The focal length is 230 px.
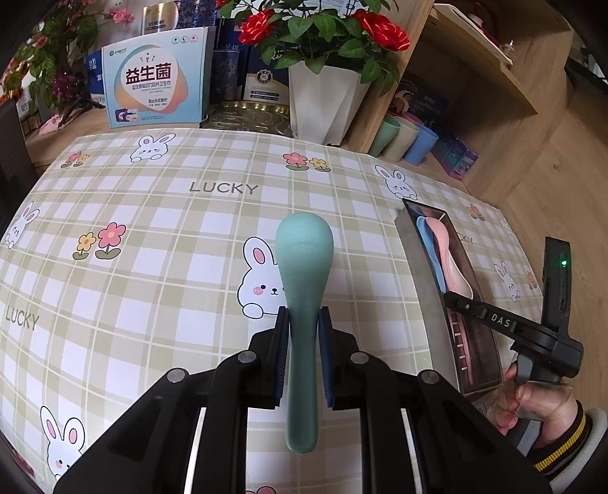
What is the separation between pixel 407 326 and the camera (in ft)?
0.772

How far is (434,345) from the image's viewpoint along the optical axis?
21.5 centimetres

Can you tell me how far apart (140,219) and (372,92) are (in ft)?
1.486

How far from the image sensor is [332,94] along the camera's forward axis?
34.5cm

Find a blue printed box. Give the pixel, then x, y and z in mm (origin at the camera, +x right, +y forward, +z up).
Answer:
(155, 89), at (-321, 342, 360)

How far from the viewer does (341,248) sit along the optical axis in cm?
27.8

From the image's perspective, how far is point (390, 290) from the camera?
10.17 inches

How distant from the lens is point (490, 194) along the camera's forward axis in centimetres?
51.8

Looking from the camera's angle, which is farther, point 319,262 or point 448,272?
point 448,272

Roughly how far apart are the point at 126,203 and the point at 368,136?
17.02 inches

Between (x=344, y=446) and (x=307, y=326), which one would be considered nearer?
(x=307, y=326)

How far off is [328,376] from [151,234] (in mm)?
244

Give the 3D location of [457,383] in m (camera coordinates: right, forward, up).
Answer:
(0.151, 0.164, -0.127)

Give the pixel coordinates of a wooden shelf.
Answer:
[490, 68]

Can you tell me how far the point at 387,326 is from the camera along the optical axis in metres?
0.231

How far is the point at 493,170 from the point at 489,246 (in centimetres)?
27.3

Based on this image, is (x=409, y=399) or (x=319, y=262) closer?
(x=409, y=399)

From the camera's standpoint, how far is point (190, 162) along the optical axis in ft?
1.017

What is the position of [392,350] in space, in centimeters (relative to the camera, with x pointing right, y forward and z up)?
(9.3, 21.4, -10.1)
